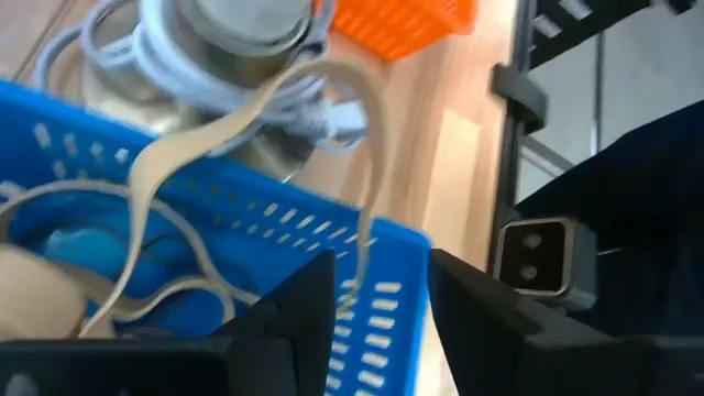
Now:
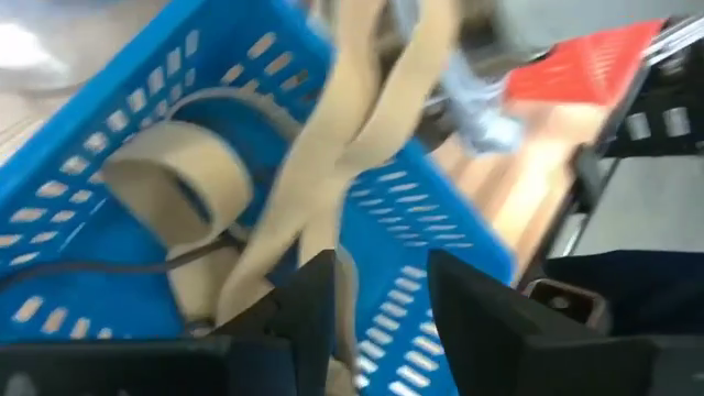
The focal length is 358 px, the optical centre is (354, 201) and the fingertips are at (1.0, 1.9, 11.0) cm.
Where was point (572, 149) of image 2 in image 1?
[489, 77]
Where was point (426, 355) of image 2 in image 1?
[378, 352]
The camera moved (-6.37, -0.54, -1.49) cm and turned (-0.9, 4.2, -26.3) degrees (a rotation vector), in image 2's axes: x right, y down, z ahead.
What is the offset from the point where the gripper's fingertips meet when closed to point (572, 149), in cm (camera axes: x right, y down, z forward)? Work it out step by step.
Match in image 1: (489, 77)
Lens distortion: small
With the camera's turn undone = (489, 77) rotated by (0.9, -4.2, 26.3) degrees = (502, 140)
Shift in x = 502 - 572 = -70 px
Pixels from centre = 502 - 354 = 148 px
Depth = (focal length * move right - pixels from centre * move ahead) / shift = (358 * (-6.37) - 148 * (-1.49)) / (-70) = (-2280.46 - (-220.52)) / (-70) = -2059.94 / (-70) = 29.4 cm
Right of the camera: about 18.2 cm
Down from the camera: about -4.4 cm
From the fingertips = (right, down, depth) - fingertips = (18.2, -4.4, 29.4) - (1.0, 1.9, 11.0) = (17.2, -6.3, 18.4) cm
Between the fingers? no
